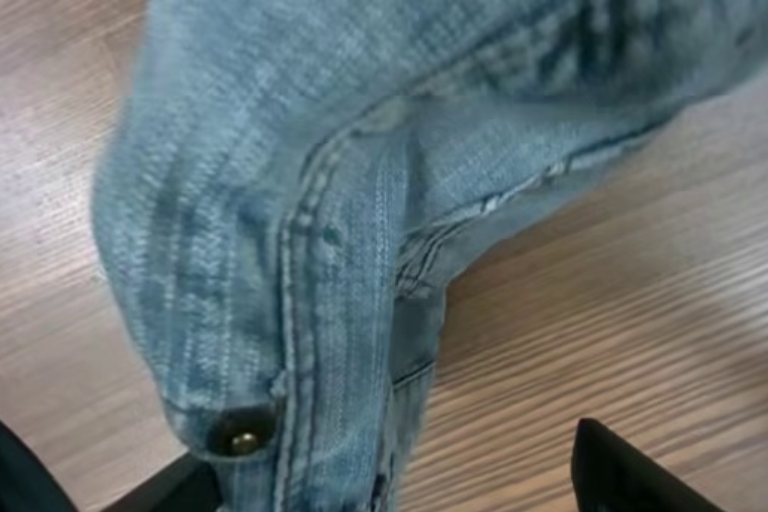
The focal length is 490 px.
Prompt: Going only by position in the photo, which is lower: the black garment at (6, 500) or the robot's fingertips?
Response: the black garment at (6, 500)

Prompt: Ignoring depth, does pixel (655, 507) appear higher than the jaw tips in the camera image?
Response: no

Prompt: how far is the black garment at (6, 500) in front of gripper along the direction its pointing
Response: 11.1 cm

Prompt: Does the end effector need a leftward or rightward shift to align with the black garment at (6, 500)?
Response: left

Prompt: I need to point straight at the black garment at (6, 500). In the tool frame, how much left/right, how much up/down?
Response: left by 22.9 cm, down by 16.0 cm

